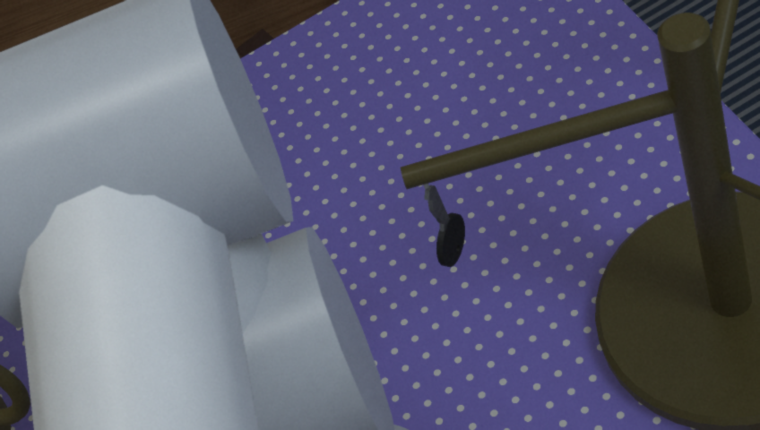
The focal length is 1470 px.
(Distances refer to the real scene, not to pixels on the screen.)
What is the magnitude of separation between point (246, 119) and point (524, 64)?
1.338 feet

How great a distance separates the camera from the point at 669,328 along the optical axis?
76.5cm

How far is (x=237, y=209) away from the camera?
1.701ft

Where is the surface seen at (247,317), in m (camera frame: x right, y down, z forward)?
(-0.050, 0.039, 0.557)

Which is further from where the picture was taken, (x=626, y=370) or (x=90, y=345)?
(x=626, y=370)

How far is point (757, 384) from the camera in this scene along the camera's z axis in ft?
2.403

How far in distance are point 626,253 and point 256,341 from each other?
0.997ft

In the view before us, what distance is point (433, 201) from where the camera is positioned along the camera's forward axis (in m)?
0.658

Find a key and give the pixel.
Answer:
(448, 229)

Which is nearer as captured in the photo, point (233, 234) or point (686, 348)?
point (233, 234)

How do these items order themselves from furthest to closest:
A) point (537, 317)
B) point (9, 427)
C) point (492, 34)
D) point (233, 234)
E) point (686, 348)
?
point (492, 34) → point (9, 427) → point (537, 317) → point (686, 348) → point (233, 234)

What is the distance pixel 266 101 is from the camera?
0.962 m

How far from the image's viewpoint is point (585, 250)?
2.705 ft

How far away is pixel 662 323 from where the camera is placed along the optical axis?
0.767 metres

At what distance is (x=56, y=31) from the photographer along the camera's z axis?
540 mm

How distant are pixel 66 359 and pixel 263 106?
48.8 centimetres

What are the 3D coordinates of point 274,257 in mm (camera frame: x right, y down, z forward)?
(-41, 17, 577)

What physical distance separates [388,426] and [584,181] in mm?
295
